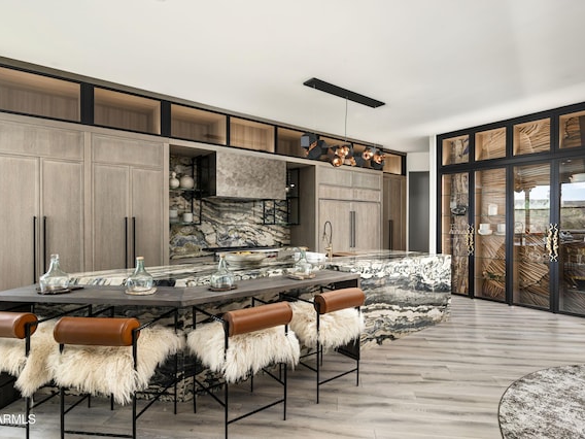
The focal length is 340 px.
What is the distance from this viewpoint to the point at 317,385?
2.48 m

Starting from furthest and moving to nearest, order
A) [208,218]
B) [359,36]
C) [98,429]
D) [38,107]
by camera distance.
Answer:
[208,218]
[38,107]
[359,36]
[98,429]

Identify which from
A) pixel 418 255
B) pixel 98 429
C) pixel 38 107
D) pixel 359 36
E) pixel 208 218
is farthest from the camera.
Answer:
pixel 208 218

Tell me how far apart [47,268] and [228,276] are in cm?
245

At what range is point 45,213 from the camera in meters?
3.59

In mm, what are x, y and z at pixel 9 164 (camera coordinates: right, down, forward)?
(-2812, -548, 3405)

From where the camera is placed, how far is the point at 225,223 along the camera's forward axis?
5.64 metres

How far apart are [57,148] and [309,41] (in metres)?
2.86

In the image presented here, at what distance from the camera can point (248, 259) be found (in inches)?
118

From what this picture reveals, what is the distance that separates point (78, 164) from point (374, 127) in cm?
436

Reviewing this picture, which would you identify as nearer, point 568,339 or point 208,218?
point 568,339

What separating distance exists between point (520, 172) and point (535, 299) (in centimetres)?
195

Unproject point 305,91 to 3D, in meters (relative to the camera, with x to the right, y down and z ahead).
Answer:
(0.16, -1.57, 4.19)

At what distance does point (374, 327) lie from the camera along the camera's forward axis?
359 cm

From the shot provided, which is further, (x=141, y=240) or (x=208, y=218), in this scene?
(x=208, y=218)

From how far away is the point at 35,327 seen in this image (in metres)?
1.93

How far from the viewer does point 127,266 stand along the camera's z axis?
4086 millimetres

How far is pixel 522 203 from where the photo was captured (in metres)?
5.29

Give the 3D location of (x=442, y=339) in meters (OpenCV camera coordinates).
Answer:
(1.65, 1.32, 3.77)

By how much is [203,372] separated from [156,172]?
8.78ft

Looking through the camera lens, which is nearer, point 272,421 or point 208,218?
point 272,421

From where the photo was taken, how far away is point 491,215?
18.6 feet

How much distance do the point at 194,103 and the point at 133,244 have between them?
6.81ft
